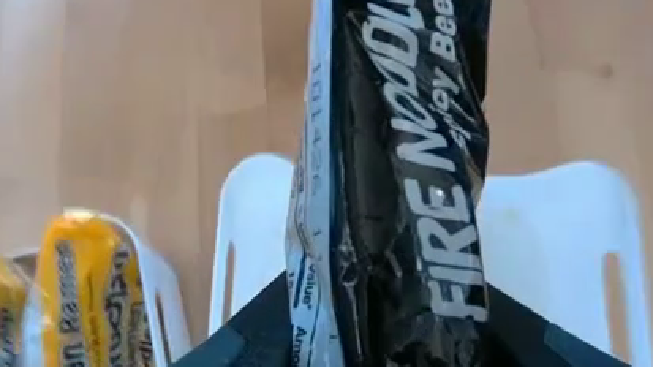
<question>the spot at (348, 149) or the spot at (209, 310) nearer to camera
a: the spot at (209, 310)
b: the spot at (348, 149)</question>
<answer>b: the spot at (348, 149)</answer>
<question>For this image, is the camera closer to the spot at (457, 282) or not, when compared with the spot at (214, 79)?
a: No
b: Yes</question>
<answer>b: Yes</answer>
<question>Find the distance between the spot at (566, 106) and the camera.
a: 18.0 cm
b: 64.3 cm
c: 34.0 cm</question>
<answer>c: 34.0 cm</answer>
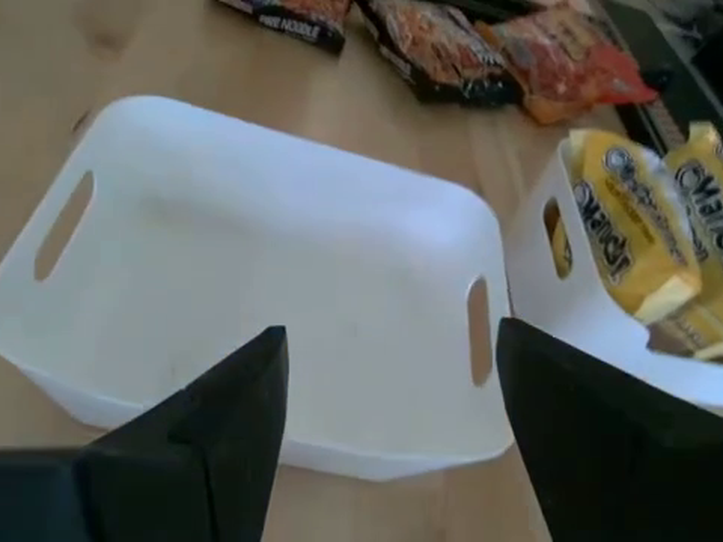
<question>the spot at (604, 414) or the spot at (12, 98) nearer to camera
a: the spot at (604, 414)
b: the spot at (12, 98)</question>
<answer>a: the spot at (604, 414)</answer>
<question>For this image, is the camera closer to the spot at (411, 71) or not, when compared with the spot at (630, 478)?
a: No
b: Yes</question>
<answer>a: No</answer>
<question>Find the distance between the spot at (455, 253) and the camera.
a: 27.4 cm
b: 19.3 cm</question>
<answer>a: 27.4 cm</answer>
